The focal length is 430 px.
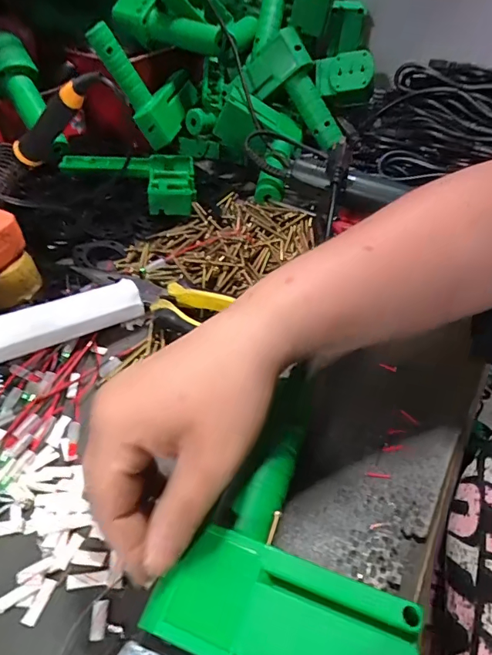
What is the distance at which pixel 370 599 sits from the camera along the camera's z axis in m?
0.187

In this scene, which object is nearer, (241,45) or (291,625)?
(291,625)

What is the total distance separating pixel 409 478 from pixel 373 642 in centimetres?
12.0

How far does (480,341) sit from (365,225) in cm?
13.7

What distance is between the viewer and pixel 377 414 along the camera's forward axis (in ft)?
1.014

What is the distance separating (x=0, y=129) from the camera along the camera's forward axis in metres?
0.537

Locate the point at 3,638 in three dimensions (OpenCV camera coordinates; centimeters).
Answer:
(-12.2, 15.7, 21.6)

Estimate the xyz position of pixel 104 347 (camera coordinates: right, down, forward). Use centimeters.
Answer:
(-11.6, 1.7, 35.2)

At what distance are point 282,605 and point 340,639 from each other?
1.03 inches

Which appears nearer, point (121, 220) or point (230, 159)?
point (121, 220)

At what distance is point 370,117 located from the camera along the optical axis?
620mm

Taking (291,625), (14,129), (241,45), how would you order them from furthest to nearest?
(241,45) → (14,129) → (291,625)

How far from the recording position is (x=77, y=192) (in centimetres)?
48.5

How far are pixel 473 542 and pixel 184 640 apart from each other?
144 millimetres

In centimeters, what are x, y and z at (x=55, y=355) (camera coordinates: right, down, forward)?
(-14.8, 2.2, 33.2)

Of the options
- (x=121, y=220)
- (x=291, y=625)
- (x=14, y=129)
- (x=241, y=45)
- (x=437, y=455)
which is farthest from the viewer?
(x=241, y=45)

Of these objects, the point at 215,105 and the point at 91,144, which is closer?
the point at 215,105

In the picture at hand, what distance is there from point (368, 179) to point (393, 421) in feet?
0.957

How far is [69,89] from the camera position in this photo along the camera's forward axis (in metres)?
0.318

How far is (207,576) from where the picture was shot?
0.192 m

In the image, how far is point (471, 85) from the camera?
57.8 cm

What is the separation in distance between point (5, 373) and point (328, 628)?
0.891 ft

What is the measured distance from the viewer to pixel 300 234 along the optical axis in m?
0.462
